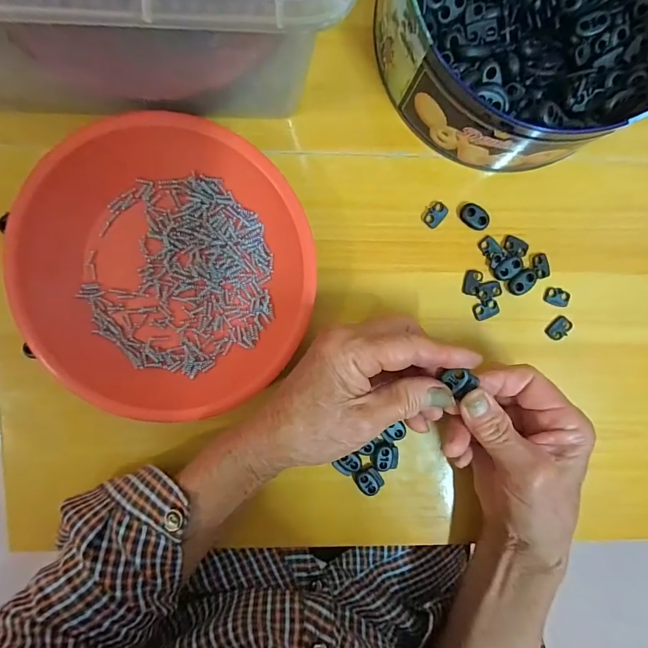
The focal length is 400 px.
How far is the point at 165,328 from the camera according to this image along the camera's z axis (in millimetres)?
286

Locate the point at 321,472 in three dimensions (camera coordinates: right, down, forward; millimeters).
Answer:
(-2, 121, 324)

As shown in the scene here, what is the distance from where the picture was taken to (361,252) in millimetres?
288

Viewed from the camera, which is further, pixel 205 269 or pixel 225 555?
pixel 225 555

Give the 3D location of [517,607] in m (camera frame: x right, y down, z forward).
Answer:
(0.133, 0.196, 0.274)

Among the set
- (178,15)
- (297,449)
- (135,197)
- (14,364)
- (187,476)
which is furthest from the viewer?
(14,364)

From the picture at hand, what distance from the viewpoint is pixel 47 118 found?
0.26m

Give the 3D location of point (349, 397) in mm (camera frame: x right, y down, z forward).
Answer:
(14, 41, 224)

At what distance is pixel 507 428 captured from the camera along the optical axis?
23.9cm

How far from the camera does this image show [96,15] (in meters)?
0.14

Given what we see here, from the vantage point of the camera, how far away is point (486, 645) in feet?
0.94

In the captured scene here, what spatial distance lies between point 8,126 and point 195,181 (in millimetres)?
124

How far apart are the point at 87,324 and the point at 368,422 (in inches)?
8.09

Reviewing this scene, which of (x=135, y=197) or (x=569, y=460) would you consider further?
(x=135, y=197)

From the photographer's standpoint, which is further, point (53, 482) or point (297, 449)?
point (53, 482)

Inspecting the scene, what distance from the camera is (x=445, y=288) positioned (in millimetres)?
294

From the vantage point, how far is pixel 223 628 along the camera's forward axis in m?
0.27

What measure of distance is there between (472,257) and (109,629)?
34.3cm

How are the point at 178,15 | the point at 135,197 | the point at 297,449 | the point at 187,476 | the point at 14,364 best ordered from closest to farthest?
the point at 178,15
the point at 297,449
the point at 187,476
the point at 135,197
the point at 14,364

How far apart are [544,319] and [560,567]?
16.6cm

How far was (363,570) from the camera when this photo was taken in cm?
34.7

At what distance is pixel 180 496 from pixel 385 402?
0.451 feet

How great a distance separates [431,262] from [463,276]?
0.085ft
